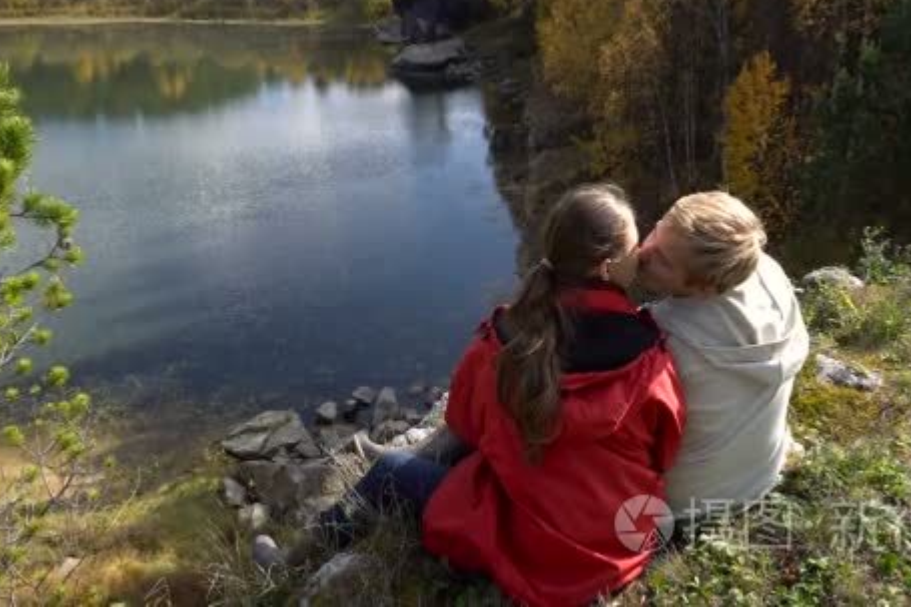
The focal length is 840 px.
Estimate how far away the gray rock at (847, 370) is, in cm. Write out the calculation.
Opposite edges: (814, 361), (881, 385)
Physical span ~ 36.1 cm
Span in pixels = sqrt((881 - 814)**2 + (385 - 361)**2) = 71 px
Distance from the camera = focal length * physical span / span in pixels = 840 * 36.1 / 71 = 427.1 cm
